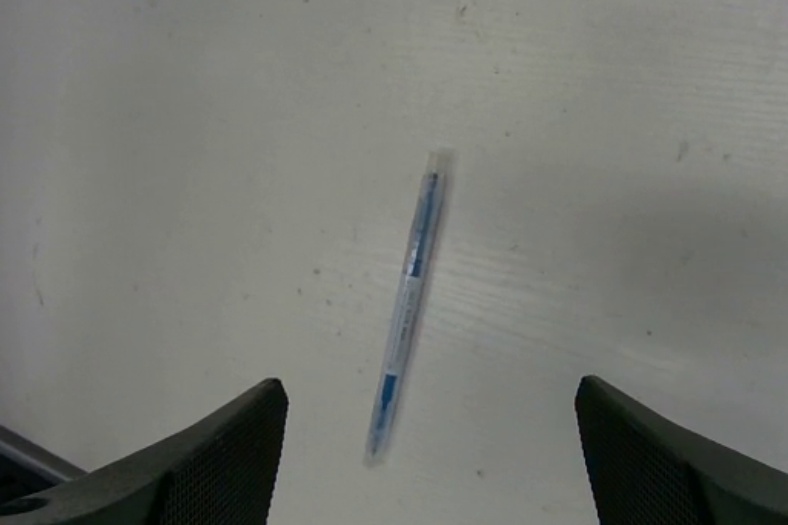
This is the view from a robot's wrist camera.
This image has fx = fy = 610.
lateral offset of the pen from the gripper fingers in mm? Roughly is fine.
12mm left.
How far back from the lens is the pen?
Options: 447mm | 271mm
271mm
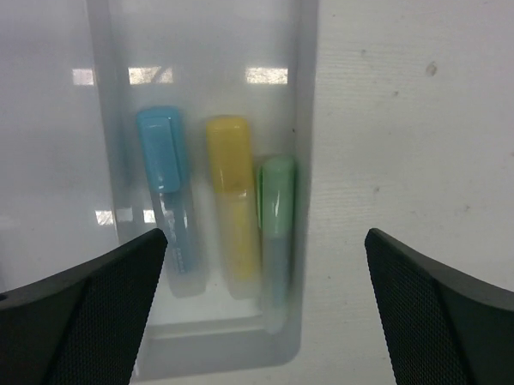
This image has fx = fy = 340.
lateral offset of the shallow white plastic tray seen at <305, 91> from the gripper fingers?
Options: 23mm right | 23mm left
23mm right
How far back from the lens is the shallow white plastic tray seen at <305, 91>?
Options: 102mm | 196mm
196mm
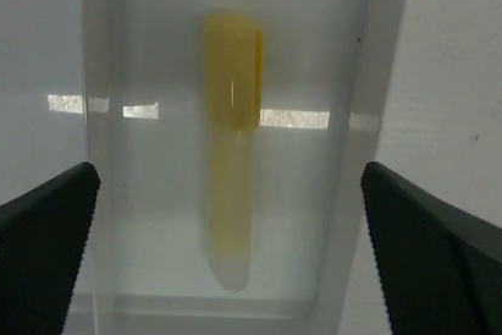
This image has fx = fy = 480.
lateral offset of the tray seen at <384, 1> from the gripper fingers?
Options: 60mm left | 60mm right
60mm right
How far back from the lens is the tray seen at <384, 1>?
Options: 93mm | 182mm | 24mm | 47mm
182mm
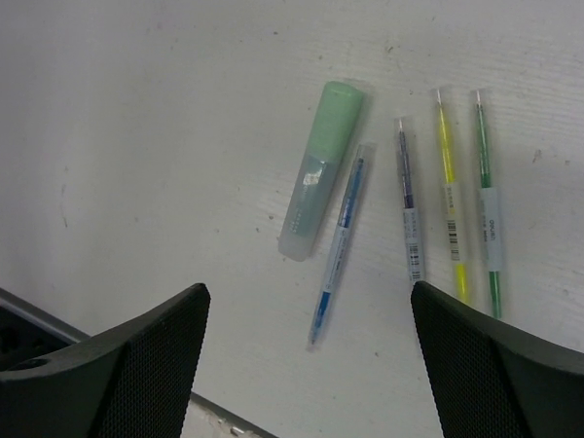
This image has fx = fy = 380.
lateral offset of the blue pen seen at <338, 241> from the gripper fingers in mm? Roughly is fine.
17mm right.
How far back from the lens is the yellow pen seen at <450, 192>?
Options: 118mm | 63mm | 221mm
221mm
